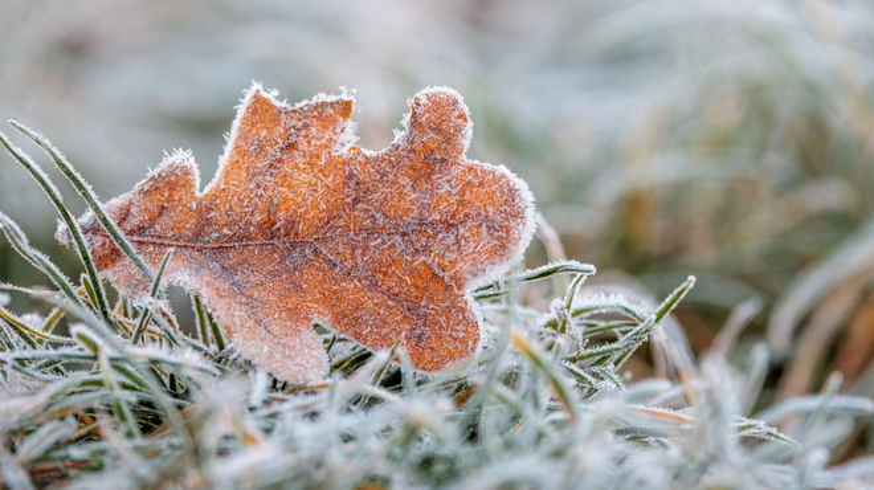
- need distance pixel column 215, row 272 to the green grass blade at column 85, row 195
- approx 2.4 centimeters
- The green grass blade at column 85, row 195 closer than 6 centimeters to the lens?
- no
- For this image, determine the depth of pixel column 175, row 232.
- I'd say 15.8 centimeters.
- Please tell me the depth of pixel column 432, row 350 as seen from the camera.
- 15.3 centimeters or so.
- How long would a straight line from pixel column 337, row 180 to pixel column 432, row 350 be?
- Straight line: 3.3 centimeters.
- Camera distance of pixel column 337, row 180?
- It's about 15.7 centimeters away.
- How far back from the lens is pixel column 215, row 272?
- Depth: 15.5 centimeters.
